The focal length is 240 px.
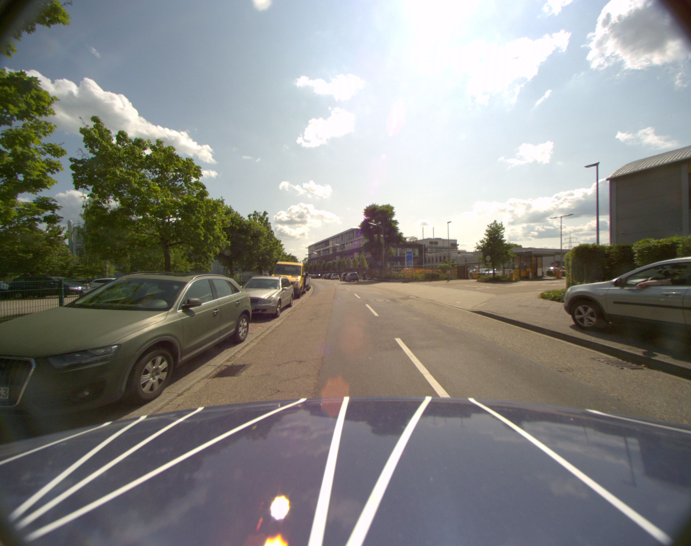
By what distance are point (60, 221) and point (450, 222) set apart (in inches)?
1451

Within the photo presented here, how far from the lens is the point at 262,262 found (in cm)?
2590

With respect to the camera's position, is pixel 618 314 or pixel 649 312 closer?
pixel 649 312

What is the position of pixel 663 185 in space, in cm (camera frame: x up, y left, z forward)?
(519, -1821, 1396)

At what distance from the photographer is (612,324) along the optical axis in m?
4.80

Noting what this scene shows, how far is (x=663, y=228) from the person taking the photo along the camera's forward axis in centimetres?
1397

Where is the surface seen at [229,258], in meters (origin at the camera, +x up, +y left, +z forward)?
(1.53, 10.41, 21.51)

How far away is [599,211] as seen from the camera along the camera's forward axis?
15.8 metres

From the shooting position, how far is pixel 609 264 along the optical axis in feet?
34.5

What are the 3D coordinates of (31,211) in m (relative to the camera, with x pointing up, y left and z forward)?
(2.15, 10.56, 8.14)

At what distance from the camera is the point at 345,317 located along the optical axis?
9.02 metres

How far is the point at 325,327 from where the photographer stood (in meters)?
7.58

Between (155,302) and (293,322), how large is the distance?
14.4ft

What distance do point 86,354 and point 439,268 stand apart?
3891cm

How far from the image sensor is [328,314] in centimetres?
1000

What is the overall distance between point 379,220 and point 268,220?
19417 millimetres

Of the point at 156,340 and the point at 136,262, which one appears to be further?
the point at 136,262

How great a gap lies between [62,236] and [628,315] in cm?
3494

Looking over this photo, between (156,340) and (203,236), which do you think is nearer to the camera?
(156,340)

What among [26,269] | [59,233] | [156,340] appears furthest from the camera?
[59,233]

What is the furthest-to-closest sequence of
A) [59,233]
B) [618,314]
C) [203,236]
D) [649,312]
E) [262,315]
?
[59,233] → [203,236] → [262,315] → [618,314] → [649,312]

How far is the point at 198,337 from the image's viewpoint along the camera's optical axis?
3.99m

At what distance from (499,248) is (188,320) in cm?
3094
